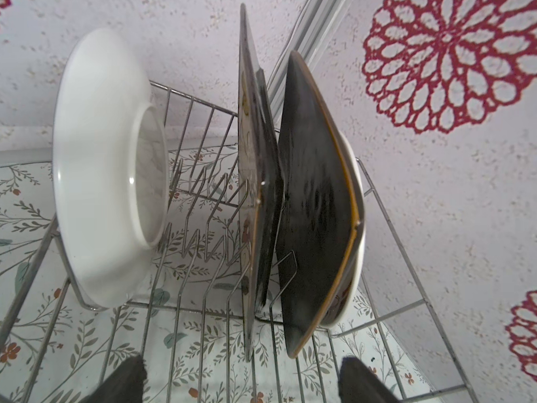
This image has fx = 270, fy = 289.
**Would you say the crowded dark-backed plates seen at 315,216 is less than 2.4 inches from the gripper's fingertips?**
no

